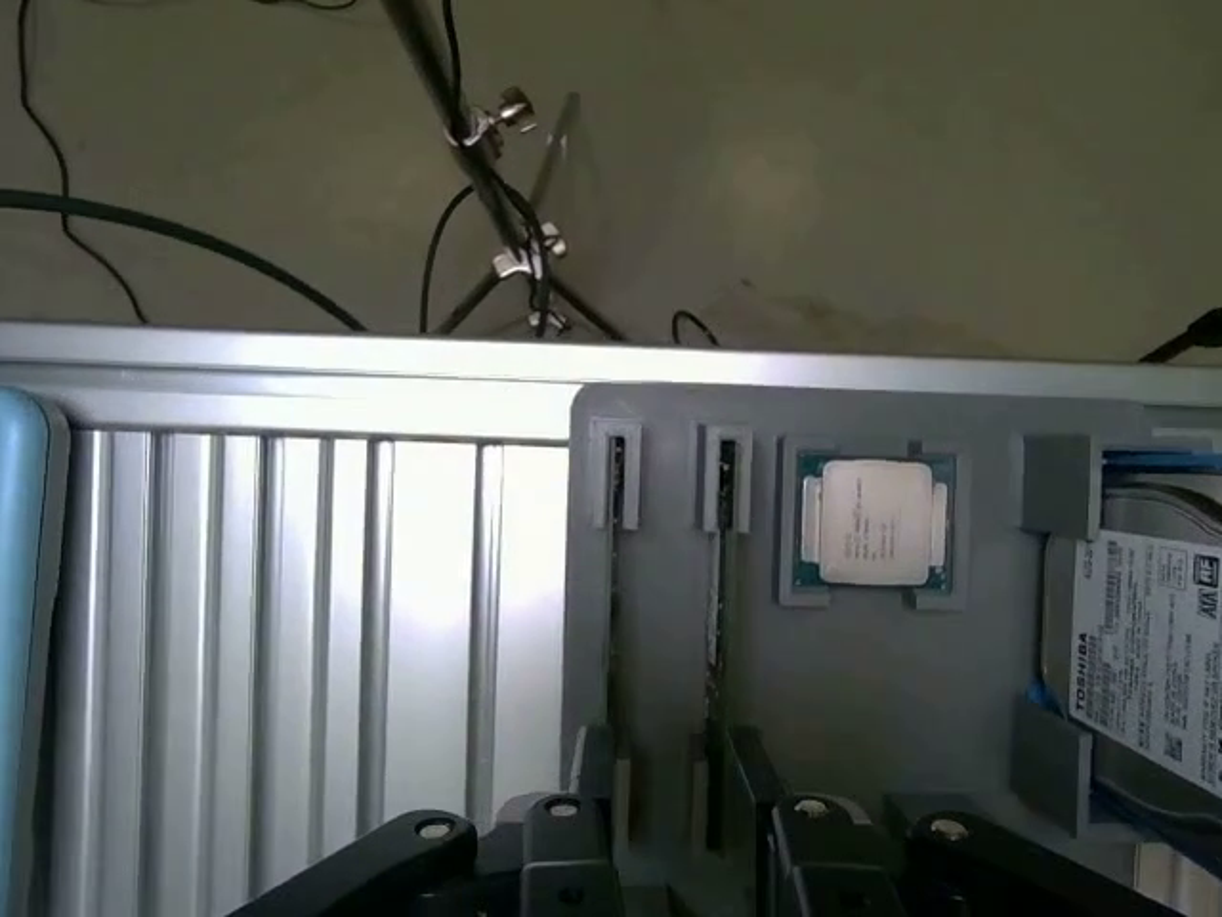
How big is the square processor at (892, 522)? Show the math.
Real size ≈ 5.1 cm
Edge pixels: (796, 520), (947, 524)
Apparent size = √((947 − 796)² + (524 − 520)²) = 151 px
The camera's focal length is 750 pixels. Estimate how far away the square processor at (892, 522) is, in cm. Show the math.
Distance from the camera = focal length × real size / apparent size = 750 × 5.1 / 151 = 25.3 cm
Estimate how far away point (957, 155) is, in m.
1.141
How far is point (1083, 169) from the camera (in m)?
1.144
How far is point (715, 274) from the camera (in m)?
1.129
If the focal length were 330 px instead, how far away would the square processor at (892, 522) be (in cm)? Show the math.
Distance from the camera = focal length × real size / apparent size = 330 × 5.1 / 151 = 11.1 cm
